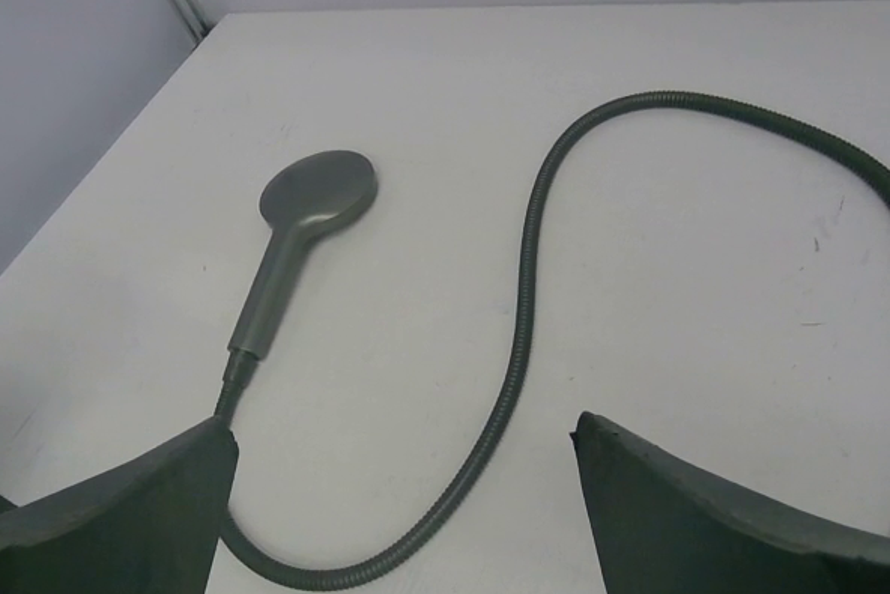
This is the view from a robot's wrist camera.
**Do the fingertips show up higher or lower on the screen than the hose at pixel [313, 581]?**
higher

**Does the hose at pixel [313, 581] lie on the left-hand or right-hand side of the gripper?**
left

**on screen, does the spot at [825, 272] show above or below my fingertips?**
above

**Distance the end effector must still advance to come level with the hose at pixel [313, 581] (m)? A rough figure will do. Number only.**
0.04

